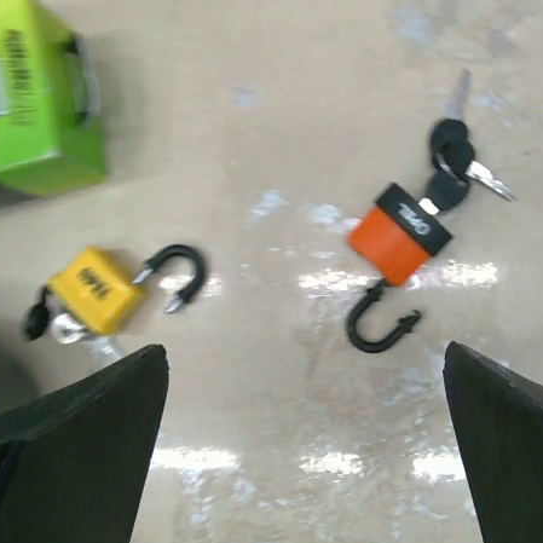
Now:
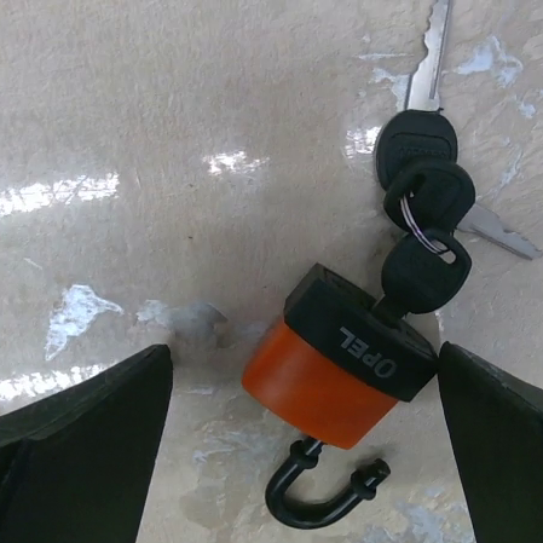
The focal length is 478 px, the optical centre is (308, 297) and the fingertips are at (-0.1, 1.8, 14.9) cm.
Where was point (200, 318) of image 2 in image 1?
[327, 213]
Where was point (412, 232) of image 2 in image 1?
[442, 168]
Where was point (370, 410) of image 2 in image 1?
[413, 257]
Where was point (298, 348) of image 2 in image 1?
[378, 215]
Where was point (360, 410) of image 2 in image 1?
[407, 256]
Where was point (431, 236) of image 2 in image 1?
[451, 169]
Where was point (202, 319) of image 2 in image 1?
[328, 214]
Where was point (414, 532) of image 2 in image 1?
[434, 374]
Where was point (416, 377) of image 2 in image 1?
[440, 238]
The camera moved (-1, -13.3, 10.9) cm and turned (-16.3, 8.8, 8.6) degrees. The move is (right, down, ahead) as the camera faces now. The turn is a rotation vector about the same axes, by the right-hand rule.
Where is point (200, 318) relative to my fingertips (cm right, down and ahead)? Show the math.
Match in image 1: (327, 213)
Lens distortion: small
With the camera's turn undone = (327, 213) rotated by (16.3, -8.8, -8.6) degrees = (226, 64)
Disparity in y = 64 - 318 = -254 px
Pixels from centre = 64 - 297 = -233 px
Depth = (focal length · move down - pixels from centre · move ahead) / disparity = (478 · (-13.3) - (-233) · 10.9) / (-254) = (-6357.4 - (-2539.7)) / (-254) = -3817.7 / (-254) = 15.0 cm
Right of the camera = (x - centre x) · depth / focal length = (200 - 308) · 15.0 / 478 = -3.4 cm
Down from the camera = (y - centre y) · depth / focal length = (318 - 297) · 15.0 / 478 = 0.7 cm
From the fingertips = (right, down, depth) - fingertips = (-3.4, 0.7, 15.0) - (-0.1, 1.8, 14.9) = (-3.3, -1.1, 0.1) cm
Between the fingers? maybe
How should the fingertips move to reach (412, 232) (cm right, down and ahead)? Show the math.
Match in image 1: (442, 168)
Lens distortion: small
With the camera's turn undone = (442, 168) rotated by (16.3, -8.8, -8.6) degrees = (344, -4)
Disparity in y = -4 - 232 = -236 px
Pixels from centre = -4 - 297 = -301 px
Depth = (focal length · move down - pixels from centre · move ahead) / disparity = (478 · (-13.3) - (-301) · 10.9) / (-236) = (-6357.4 - (-3280.9)) / (-236) = -3076.5 / (-236) = 13.0 cm
Right of the camera = (x - centre x) · depth / focal length = (412 - 308) · 13.0 / 478 = 2.8 cm
Down from the camera = (y - centre y) · depth / focal length = (232 - 297) · 13.0 / 478 = -1.8 cm
From the fingertips = (right, down, depth) - fingertips = (2.8, -1.8, 13.0) - (-0.1, 1.8, 14.9) = (2.9, -3.6, -1.9) cm
Between the fingers? no
